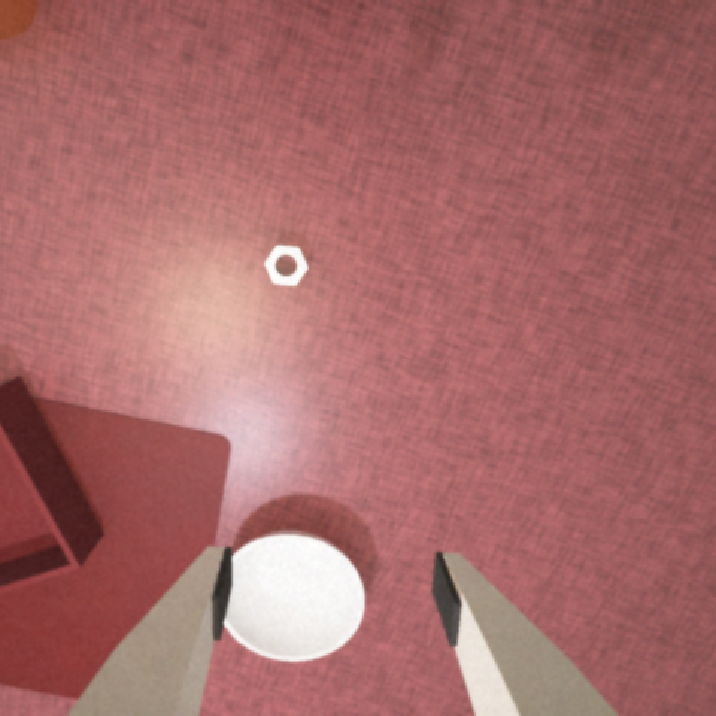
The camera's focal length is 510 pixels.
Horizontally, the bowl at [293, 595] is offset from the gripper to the left.
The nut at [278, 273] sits 0.235 meters from the gripper's fingertips.
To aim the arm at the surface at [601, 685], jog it 0.249 meters right and 0.285 meters down.
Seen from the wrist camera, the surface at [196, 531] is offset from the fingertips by 0.101 meters left.
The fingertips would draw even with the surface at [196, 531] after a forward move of 0.237 meters.
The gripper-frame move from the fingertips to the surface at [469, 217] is 0.102 meters right, 0.111 meters up and 0.227 meters forward.
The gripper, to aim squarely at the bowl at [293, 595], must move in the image down.
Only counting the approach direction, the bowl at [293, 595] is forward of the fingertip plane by 0.233 meters.
